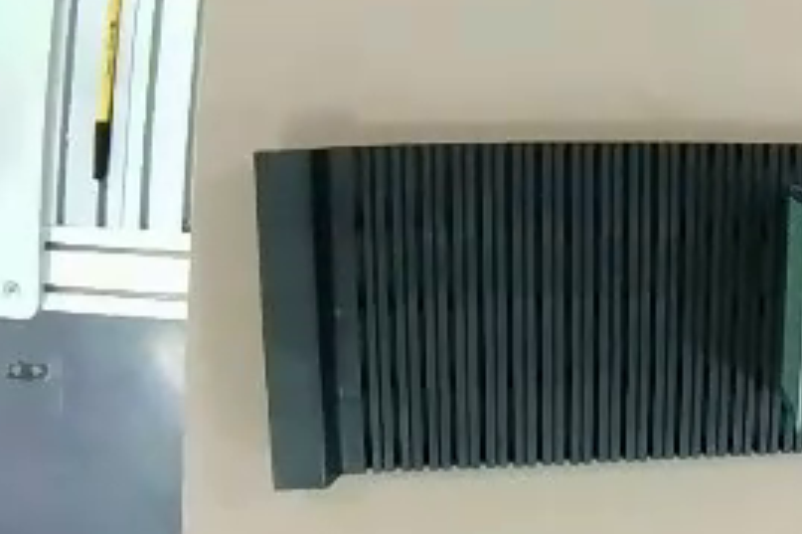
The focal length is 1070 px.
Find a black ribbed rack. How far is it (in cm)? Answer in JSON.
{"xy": [544, 302], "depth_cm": 57.4}
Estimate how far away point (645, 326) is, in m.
0.58
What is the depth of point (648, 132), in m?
0.58
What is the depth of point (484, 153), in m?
0.55
